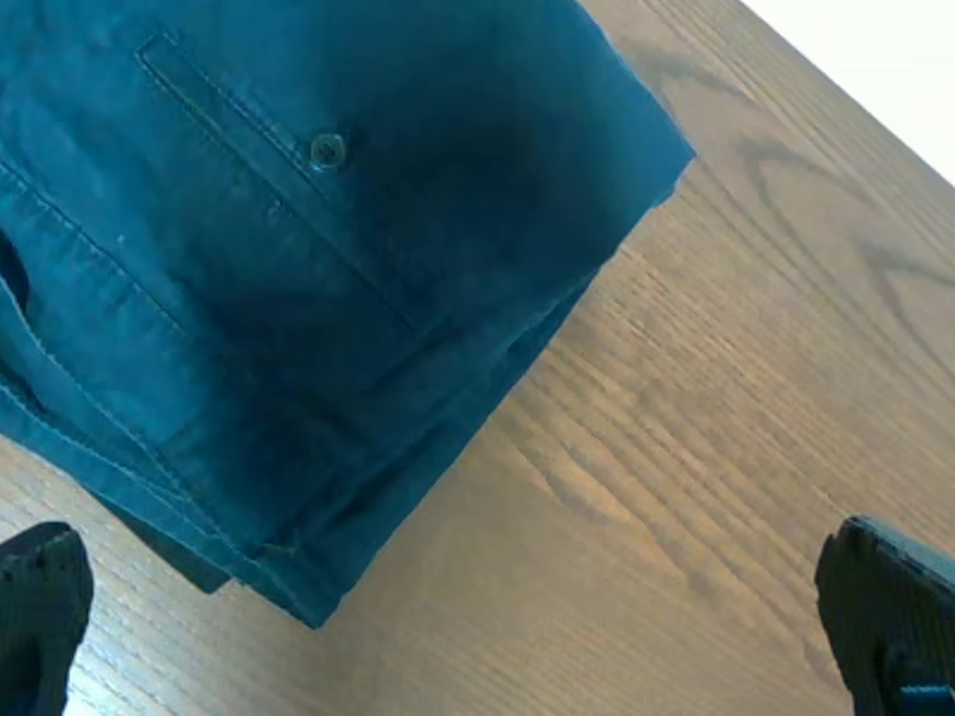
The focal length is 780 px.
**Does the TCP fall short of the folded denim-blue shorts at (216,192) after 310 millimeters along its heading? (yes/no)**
No.

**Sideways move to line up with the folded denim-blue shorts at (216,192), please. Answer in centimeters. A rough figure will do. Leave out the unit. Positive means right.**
-8

